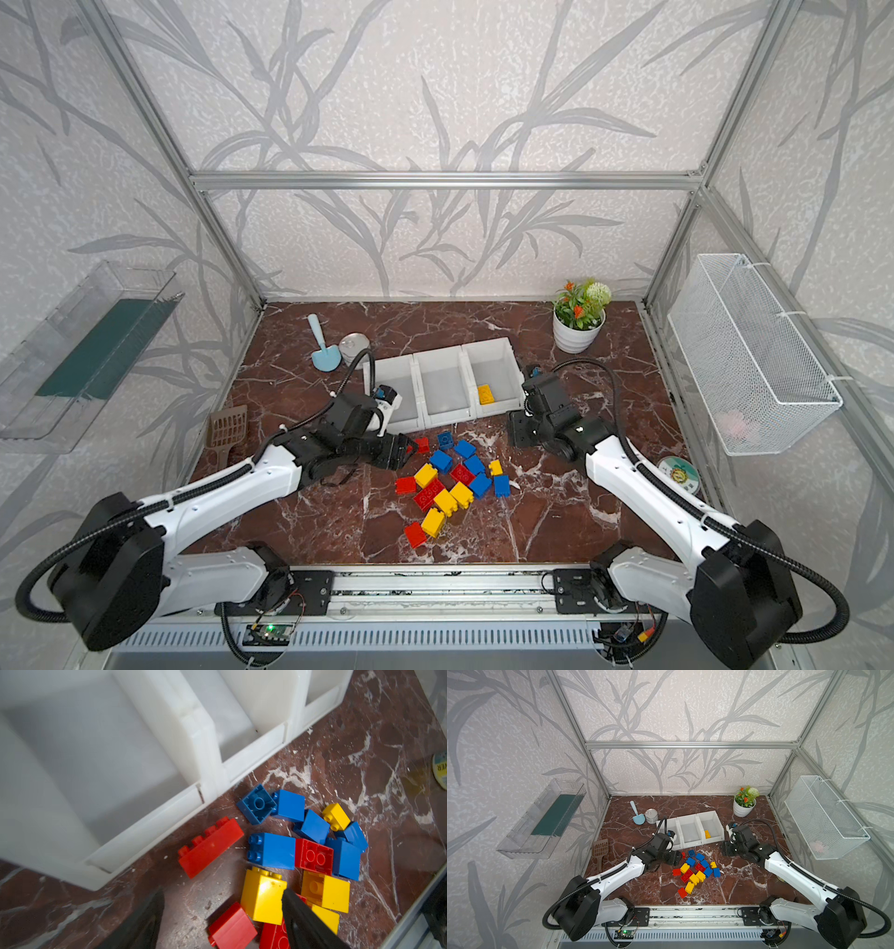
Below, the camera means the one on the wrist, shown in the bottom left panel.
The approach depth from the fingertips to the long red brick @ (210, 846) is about 54mm.
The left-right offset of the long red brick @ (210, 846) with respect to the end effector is 10mm to the left.
